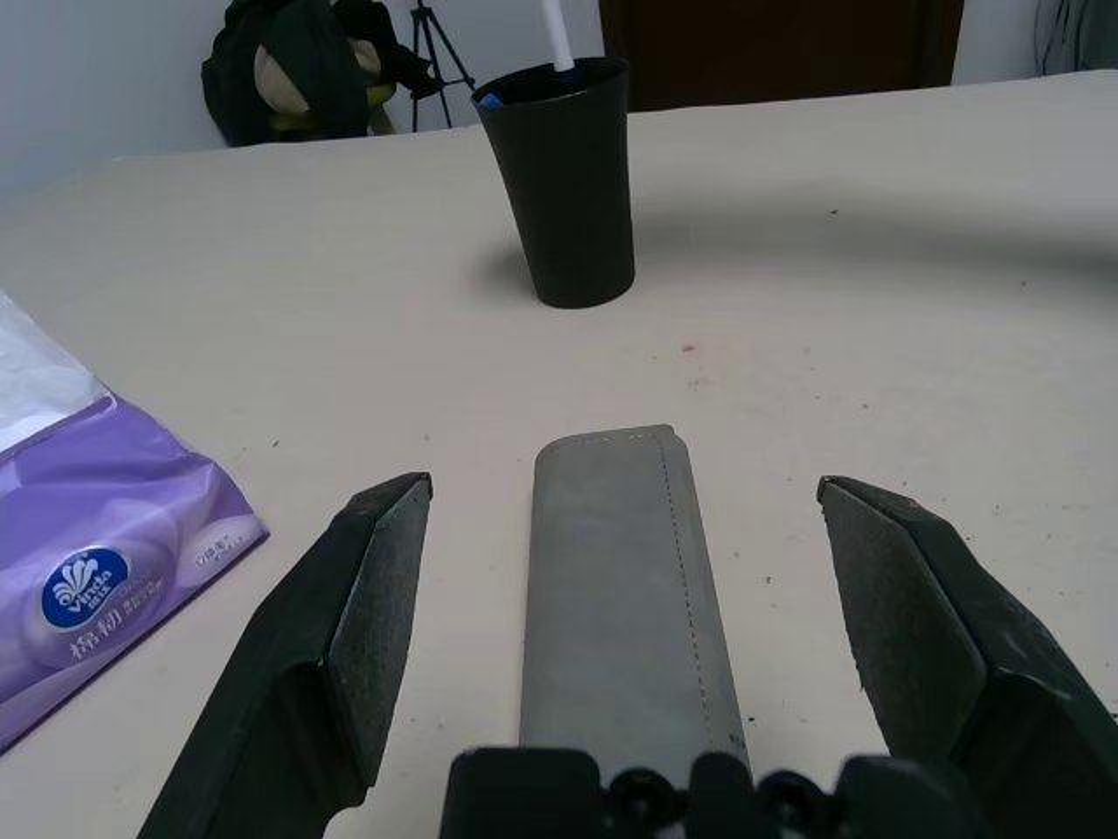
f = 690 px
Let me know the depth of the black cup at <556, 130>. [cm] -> Close to 31.9 cm.
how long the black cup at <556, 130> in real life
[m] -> 0.130 m or so.
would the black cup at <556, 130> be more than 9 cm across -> Nope.
